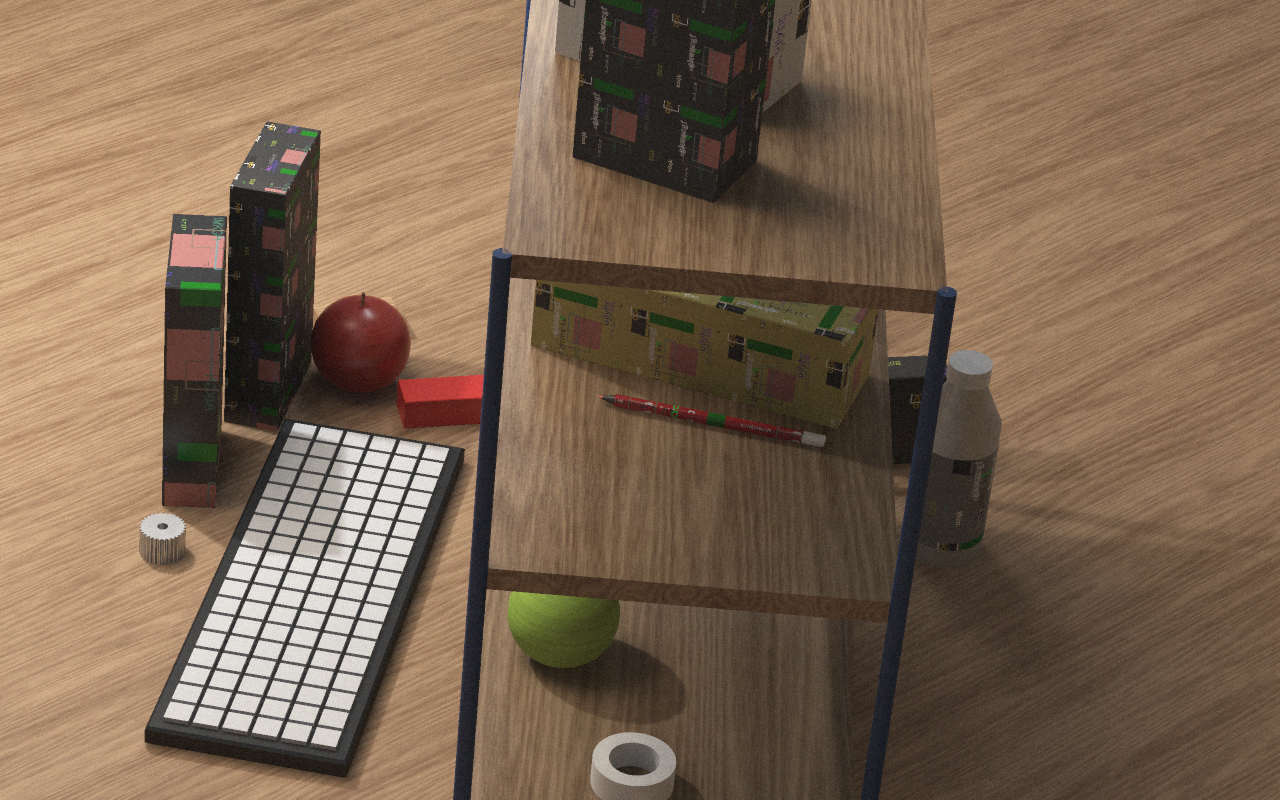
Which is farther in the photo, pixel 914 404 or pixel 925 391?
pixel 914 404

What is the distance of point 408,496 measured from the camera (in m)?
2.56

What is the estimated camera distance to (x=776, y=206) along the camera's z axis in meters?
2.10

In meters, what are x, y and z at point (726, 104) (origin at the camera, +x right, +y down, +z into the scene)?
(0.048, -0.163, 2.060)

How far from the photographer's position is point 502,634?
8.036 ft

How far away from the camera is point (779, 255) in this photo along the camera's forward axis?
6.742 feet

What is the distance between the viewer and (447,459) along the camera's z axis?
8.566 feet

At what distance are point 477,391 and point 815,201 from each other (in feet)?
2.00

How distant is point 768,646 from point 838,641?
0.05m

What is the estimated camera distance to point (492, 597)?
8.142 ft

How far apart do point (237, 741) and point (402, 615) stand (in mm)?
172

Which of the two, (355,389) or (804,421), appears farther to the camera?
(355,389)

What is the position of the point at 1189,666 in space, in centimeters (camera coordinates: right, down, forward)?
(36.9, 17.9, 250.8)

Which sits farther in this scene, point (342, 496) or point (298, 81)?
point (298, 81)

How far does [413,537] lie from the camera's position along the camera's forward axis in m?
2.53

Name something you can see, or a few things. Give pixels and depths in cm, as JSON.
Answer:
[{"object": "gear", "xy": [162, 539], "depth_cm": 249.5}]

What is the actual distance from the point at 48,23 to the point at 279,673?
0.90 m

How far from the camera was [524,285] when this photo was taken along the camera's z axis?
7.894 ft
